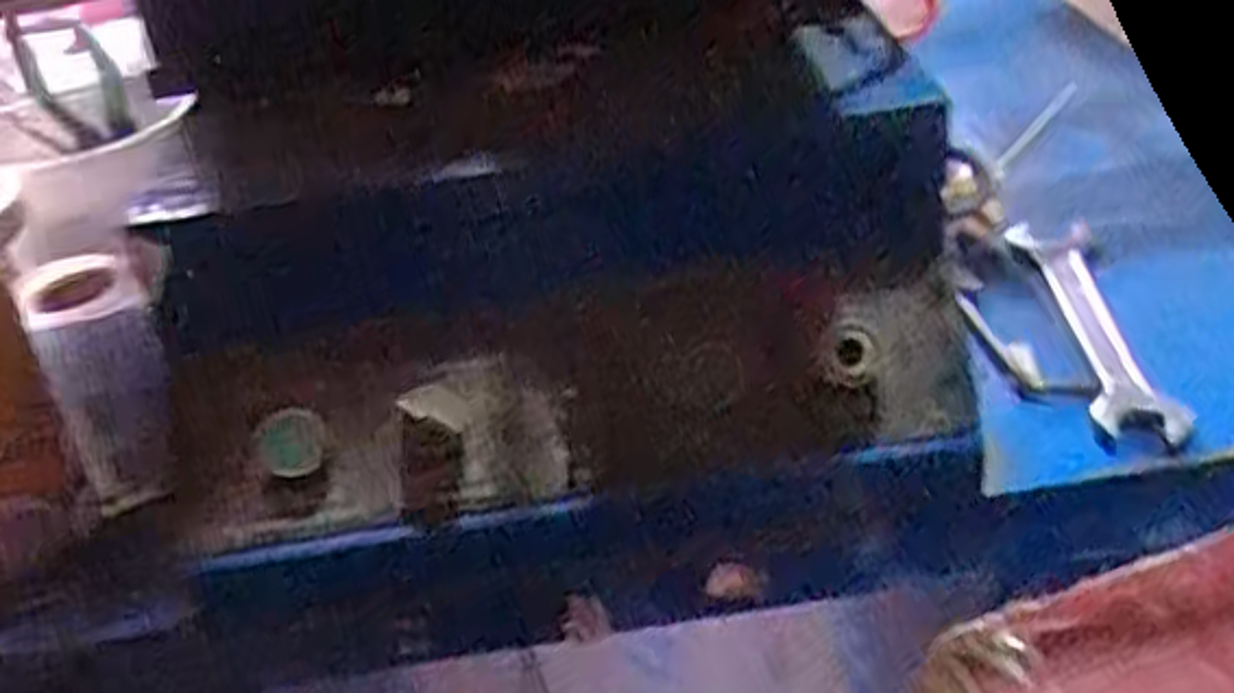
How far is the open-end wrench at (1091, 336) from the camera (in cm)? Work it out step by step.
Edge pixels: (1053, 239), (1174, 450)
Physical size across the line of sight ≈ 12.6 cm
Size in pixels = sqrt((1174 - 1053)^2 + (450 - 239)^2) = 243 px
Focal length ≈ 1270 px
Depth = focal length * physical size / size in pixels = 1270 * 12.6 / 243 = 65.9 cm
